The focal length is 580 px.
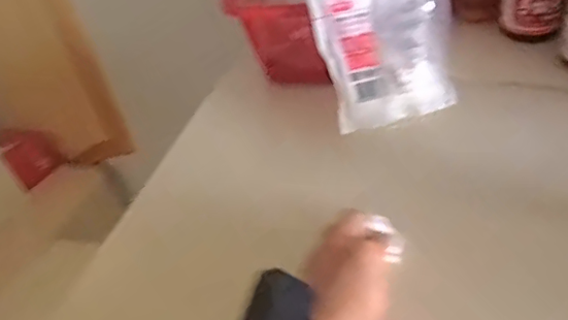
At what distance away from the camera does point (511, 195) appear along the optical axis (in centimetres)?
51.3

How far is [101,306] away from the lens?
1.753 ft

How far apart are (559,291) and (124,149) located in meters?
1.001

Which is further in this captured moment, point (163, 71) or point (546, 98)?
point (163, 71)

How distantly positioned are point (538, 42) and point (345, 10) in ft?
0.895

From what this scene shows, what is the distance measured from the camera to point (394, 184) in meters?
0.545

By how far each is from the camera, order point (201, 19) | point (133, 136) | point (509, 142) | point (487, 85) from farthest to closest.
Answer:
point (133, 136)
point (201, 19)
point (487, 85)
point (509, 142)

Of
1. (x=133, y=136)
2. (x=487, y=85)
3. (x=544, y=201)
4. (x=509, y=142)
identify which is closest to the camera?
(x=544, y=201)

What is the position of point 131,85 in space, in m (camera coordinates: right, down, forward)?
(-0.277, -0.139, 1.094)

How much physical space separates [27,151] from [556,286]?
46.97 inches

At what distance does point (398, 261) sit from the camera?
45.5cm

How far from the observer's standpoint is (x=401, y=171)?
0.553 m

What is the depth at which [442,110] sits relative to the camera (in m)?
0.586

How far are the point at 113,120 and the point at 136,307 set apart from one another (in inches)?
29.74

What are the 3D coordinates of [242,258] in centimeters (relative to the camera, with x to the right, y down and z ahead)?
(-3.6, 8.8, 53.5)

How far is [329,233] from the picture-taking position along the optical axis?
0.441 metres

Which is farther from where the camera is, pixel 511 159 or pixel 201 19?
pixel 201 19

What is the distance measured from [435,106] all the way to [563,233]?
0.632 feet

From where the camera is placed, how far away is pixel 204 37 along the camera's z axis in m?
0.994

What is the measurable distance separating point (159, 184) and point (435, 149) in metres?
0.266

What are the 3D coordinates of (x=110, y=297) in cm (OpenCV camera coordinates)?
(-15.0, 12.0, 53.7)

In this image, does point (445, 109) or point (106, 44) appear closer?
point (445, 109)

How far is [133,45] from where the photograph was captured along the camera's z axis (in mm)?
1051
